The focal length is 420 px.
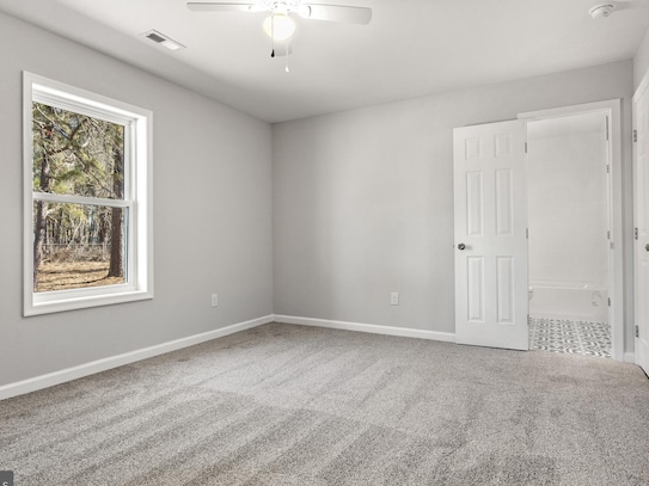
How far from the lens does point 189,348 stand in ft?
12.8

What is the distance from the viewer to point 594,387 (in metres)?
2.86

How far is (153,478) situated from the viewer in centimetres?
173

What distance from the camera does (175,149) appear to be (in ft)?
12.7

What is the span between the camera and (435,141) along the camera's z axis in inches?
168

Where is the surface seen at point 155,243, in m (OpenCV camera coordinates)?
(-1.51, 0.00, 3.68)

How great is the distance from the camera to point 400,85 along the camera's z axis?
13.2 ft

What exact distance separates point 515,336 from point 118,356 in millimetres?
3446

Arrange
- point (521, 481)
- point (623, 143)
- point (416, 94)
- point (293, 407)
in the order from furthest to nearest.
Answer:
1. point (416, 94)
2. point (623, 143)
3. point (293, 407)
4. point (521, 481)

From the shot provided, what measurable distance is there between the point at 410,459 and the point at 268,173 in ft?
12.9

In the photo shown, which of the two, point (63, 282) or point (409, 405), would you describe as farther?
point (63, 282)

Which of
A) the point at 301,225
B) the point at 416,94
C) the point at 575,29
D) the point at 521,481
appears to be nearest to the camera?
the point at 521,481

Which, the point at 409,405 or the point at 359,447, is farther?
the point at 409,405

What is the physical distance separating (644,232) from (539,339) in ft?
5.22

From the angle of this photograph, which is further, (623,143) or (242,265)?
(242,265)

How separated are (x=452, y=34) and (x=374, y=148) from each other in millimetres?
1692

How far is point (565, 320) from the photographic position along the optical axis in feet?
17.7

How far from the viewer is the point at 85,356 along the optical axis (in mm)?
3093

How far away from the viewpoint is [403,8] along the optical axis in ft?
8.75

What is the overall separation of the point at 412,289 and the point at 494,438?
2.35 m

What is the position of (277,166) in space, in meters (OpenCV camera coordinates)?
(-0.59, -0.96, 5.21)

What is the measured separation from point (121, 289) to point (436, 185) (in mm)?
3126

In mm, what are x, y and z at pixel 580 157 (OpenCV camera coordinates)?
(3419, -1152, 5684)
